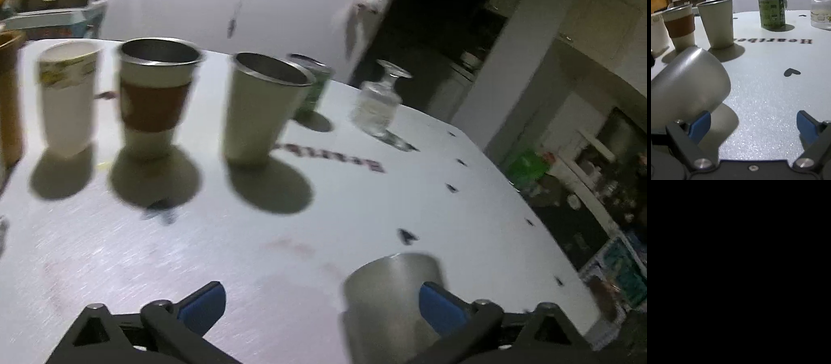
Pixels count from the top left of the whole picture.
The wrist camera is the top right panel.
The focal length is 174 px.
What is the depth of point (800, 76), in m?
0.241
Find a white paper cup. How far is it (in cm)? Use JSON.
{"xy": [655, 34], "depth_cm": 39.2}
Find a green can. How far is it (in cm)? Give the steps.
Pixel: (772, 13)
Edges: (759, 14), (785, 13)
Apparent span = sqrt((785 - 759)^2 + (14 - 13)^2) = 26 px
Actual span: about 6.9 cm
Depth = focal length * actual span / apparent span = 174 * 6.9 / 26 = 46.2 cm
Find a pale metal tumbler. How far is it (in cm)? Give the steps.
Pixel: (717, 21)
Edges: (703, 25), (733, 23)
Apparent span = sqrt((733 - 703)^2 + (25 - 23)^2) = 30 px
Actual span: about 6.4 cm
Depth = focal length * actual span / apparent span = 174 * 6.4 / 30 = 37.1 cm
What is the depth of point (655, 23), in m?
0.381
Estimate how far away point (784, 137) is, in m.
0.152
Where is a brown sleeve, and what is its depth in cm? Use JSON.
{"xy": [680, 27], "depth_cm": 36.5}
